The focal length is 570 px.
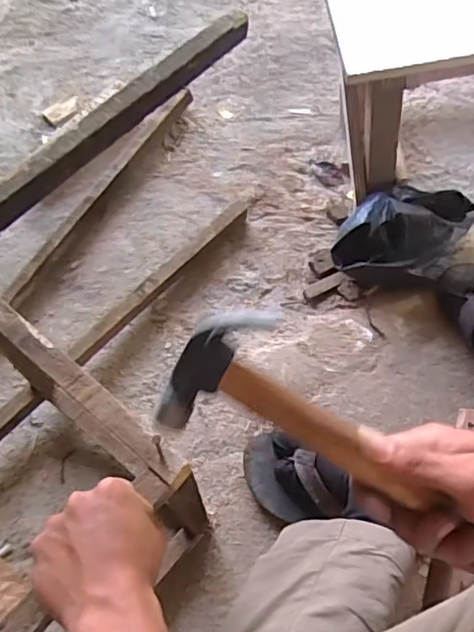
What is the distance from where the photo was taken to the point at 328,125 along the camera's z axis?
3.370 feet

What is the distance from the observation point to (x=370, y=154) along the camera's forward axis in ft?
2.70

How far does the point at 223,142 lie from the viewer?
1021 millimetres

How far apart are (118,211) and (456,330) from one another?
0.56m

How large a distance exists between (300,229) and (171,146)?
0.28m

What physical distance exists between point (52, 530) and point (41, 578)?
0.03 metres

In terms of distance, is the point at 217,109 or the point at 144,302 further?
the point at 217,109

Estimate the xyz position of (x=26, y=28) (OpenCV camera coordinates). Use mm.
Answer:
(-431, -585, 1216)

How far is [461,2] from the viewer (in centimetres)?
87.2

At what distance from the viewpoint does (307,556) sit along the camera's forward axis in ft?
1.72

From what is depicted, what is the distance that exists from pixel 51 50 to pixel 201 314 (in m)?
0.69

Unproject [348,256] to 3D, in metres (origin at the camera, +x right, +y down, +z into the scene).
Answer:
(0.163, -0.084, 0.837)

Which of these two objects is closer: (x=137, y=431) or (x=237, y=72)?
(x=137, y=431)

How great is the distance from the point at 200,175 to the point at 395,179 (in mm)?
326

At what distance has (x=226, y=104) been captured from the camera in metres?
1.07

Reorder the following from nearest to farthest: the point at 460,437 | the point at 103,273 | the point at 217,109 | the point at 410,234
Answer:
the point at 460,437
the point at 410,234
the point at 103,273
the point at 217,109

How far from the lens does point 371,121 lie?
783 millimetres

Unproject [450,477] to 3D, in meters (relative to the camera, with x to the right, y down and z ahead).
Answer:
(0.113, 0.086, 0.293)

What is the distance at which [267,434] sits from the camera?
0.75 meters

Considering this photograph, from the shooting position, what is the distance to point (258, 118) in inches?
41.32

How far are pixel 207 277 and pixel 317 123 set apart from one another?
14.56 inches

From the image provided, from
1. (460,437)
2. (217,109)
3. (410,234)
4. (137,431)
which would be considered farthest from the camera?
(217,109)

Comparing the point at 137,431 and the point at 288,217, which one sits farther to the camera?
the point at 288,217
